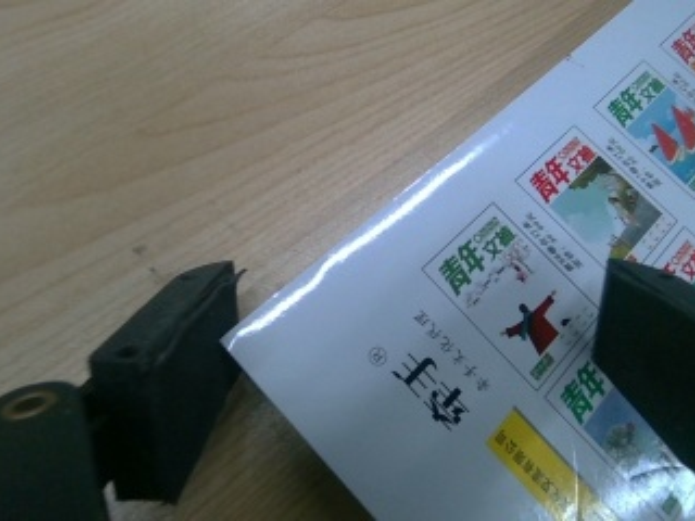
Operator: Of the two, the spot at pixel (685, 64) and the spot at pixel (650, 437), which one is farther back?
Robot: The spot at pixel (685, 64)
Operator: camera to the spot at pixel (253, 137) distance pls
[cm]
Robot: 12.6 cm
Operator: Could you estimate how far the spot at pixel (129, 437) is from the camera, in cm?
Robot: 6.5 cm
